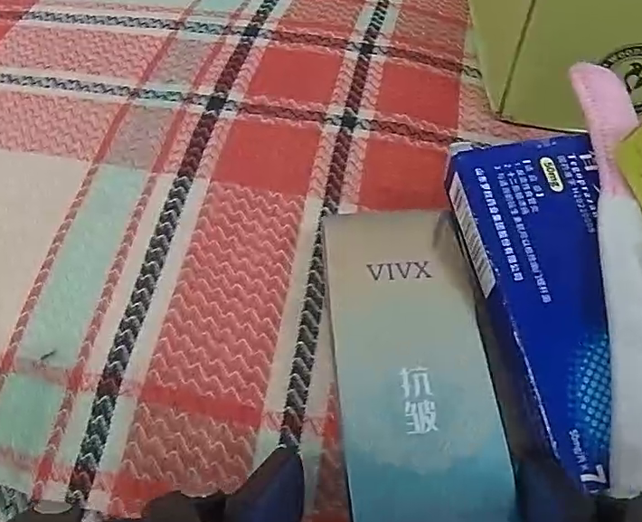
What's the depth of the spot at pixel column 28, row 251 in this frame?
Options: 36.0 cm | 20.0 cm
20.0 cm
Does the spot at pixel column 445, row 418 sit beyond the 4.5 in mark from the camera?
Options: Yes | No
Yes
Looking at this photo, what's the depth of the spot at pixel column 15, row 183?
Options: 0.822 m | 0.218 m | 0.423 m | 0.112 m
0.218 m
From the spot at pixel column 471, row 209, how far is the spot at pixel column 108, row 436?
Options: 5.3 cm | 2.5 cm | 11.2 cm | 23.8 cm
11.2 cm
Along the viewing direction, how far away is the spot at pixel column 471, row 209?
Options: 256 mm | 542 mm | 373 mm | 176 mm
176 mm
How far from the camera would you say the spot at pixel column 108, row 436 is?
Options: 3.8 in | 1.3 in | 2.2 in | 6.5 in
6.5 in
